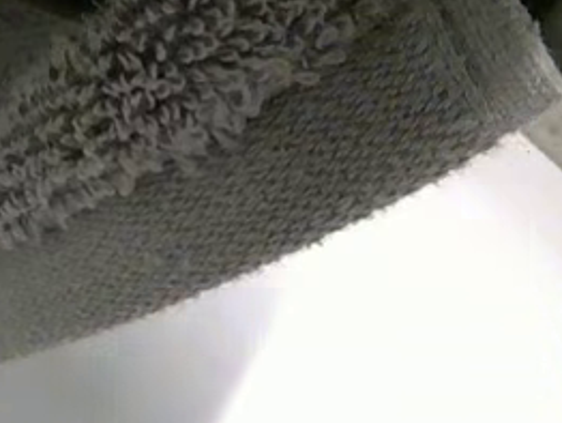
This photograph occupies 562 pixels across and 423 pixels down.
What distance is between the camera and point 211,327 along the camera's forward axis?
262 mm

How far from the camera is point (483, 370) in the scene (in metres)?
0.361

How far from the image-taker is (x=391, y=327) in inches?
13.08

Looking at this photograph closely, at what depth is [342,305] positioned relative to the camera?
0.319 m

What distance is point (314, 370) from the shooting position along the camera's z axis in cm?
28.2

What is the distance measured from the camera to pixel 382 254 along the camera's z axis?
0.366 metres

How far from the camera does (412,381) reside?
31.9 cm

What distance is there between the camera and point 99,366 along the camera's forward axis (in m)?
0.223

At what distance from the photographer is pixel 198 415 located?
23.6 cm
